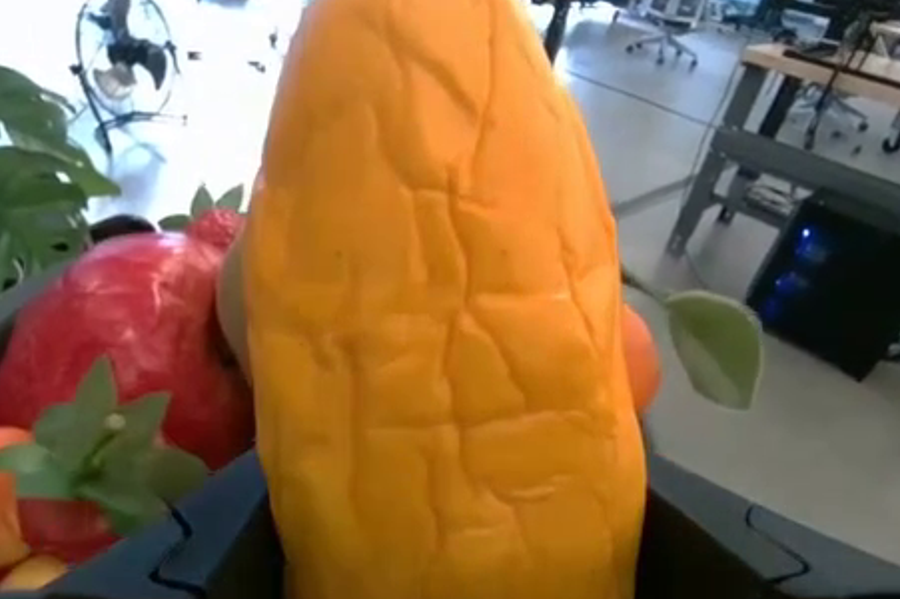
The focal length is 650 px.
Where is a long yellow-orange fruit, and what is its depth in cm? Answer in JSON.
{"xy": [450, 450], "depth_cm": 7.0}
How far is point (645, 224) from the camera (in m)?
3.024
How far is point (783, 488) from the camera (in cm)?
178.5
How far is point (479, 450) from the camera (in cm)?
7.0
